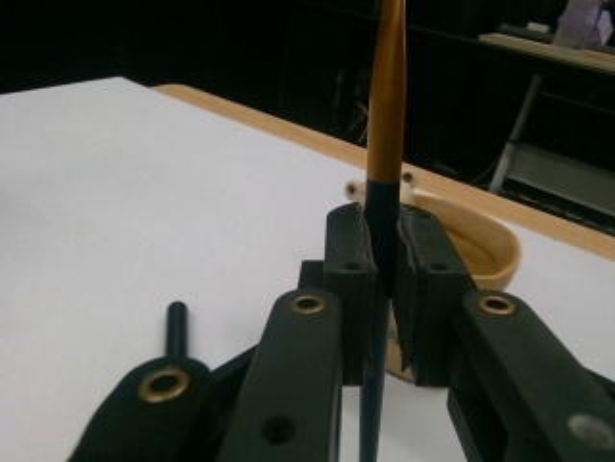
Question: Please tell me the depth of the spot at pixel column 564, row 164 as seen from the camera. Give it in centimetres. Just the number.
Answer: 142.6

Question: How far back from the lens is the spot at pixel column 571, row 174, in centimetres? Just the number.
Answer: 142.1

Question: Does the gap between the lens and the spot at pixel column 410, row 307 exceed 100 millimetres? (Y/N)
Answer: N

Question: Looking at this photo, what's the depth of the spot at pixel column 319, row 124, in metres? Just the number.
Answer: 1.611

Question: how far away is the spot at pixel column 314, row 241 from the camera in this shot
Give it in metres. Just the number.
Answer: 0.324

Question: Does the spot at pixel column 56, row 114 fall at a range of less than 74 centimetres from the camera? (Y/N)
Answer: Y

